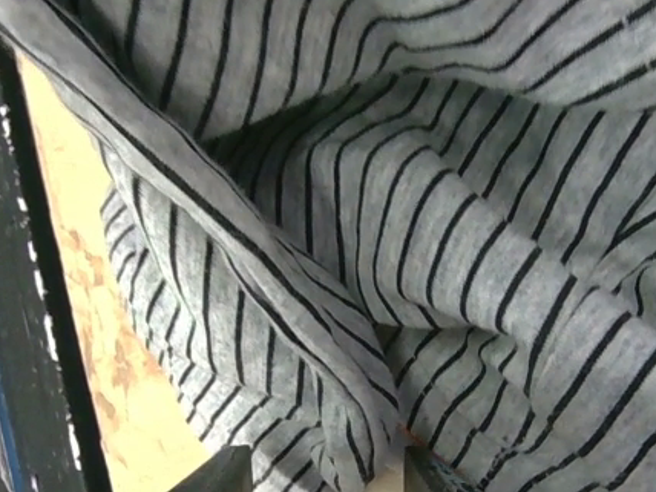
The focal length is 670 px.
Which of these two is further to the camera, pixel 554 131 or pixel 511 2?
pixel 554 131

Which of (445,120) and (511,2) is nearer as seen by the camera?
(511,2)

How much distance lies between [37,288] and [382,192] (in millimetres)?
210

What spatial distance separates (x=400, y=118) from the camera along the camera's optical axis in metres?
0.123

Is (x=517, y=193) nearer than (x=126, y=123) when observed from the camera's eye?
No

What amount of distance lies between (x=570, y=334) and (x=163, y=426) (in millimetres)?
170

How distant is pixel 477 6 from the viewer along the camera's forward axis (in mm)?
88

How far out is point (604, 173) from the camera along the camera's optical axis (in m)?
0.106

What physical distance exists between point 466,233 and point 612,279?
26 millimetres

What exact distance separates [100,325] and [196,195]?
0.175m

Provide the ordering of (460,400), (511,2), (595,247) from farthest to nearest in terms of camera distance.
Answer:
(460,400) > (595,247) > (511,2)

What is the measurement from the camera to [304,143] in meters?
0.123

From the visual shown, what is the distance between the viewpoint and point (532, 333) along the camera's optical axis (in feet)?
0.324

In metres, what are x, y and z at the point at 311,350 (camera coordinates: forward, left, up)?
(0.115, 0.003, -0.018)

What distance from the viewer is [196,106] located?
97 millimetres

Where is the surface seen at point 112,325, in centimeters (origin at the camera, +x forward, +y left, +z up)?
(24.5, 7.9, -2.9)

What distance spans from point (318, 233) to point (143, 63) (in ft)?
0.153

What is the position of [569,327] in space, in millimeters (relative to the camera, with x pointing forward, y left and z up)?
(96, -35, -12)

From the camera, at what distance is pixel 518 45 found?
9.0 cm

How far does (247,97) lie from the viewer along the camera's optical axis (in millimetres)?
99

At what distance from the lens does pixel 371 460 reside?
0.469 ft

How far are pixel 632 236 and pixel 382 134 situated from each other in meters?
0.045

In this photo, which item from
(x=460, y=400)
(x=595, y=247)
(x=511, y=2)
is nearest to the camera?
(x=511, y=2)
